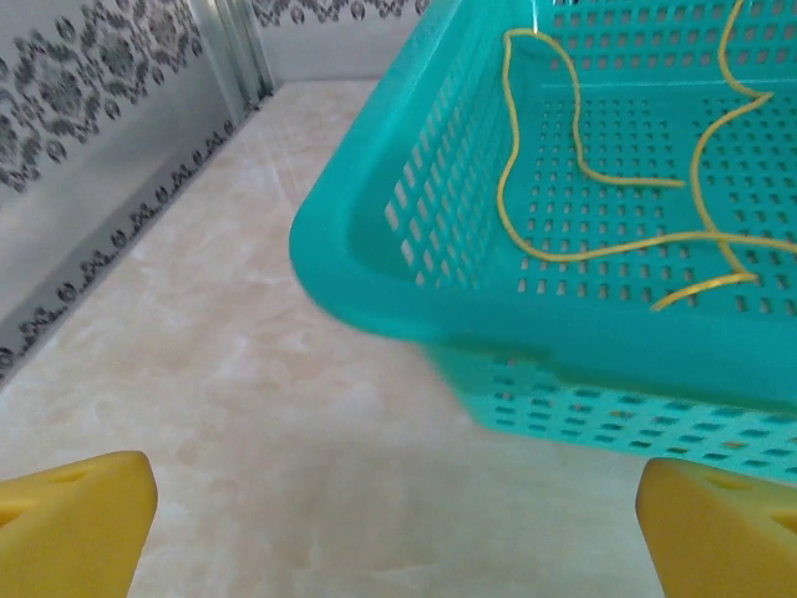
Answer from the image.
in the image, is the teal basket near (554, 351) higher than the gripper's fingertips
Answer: Yes.
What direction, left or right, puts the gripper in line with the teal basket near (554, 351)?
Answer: Right, no doubt.
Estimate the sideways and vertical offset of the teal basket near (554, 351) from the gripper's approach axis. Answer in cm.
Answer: It's 2.9 cm to the right and 2.5 cm up.
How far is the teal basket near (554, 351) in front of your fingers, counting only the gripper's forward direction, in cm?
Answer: 0.7 cm more.
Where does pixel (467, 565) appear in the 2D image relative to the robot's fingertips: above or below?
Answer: Pixel (467, 565) appears below the robot's fingertips in the 2D image.
